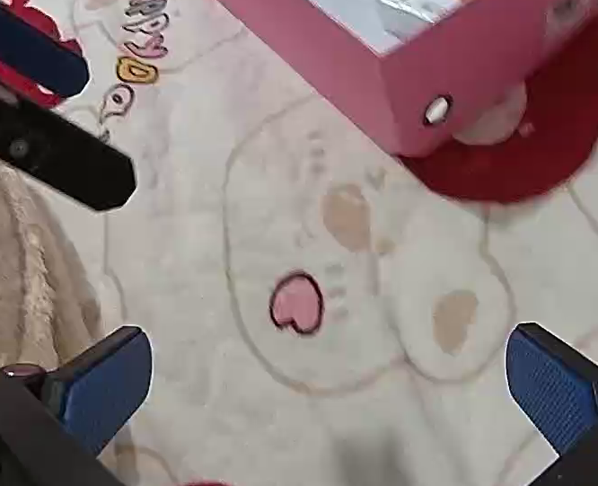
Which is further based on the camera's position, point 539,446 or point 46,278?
point 46,278

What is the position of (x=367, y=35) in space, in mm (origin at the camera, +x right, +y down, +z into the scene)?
(53, -161, 504)

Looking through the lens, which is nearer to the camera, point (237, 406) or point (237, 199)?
point (237, 406)

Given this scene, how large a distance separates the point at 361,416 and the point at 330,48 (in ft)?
0.725

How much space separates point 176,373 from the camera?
40.6cm

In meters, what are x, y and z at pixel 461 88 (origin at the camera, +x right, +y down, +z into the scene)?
(0.103, -0.097, 0.408)

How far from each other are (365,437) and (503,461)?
7.7 centimetres

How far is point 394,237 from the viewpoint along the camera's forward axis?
42.2 cm

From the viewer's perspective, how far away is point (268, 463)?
37.0 centimetres

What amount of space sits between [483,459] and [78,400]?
291 mm

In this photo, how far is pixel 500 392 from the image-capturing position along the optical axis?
0.359 m

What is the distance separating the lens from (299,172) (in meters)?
0.456

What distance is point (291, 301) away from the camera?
407mm

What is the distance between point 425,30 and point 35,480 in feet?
1.087

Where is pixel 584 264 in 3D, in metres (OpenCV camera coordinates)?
(0.172, 0.015, 0.380)

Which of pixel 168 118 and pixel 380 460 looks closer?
pixel 380 460

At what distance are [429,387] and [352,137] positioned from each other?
18.6 cm

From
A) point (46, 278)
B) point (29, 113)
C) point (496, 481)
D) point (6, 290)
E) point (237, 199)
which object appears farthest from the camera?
point (237, 199)

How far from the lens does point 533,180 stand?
0.415 meters

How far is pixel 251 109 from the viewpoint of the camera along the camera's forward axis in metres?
0.492

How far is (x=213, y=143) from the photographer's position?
0.480 meters

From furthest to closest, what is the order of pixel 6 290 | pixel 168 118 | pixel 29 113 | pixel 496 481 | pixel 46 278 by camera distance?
pixel 168 118, pixel 46 278, pixel 6 290, pixel 496 481, pixel 29 113

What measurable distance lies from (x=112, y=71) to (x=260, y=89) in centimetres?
13.3
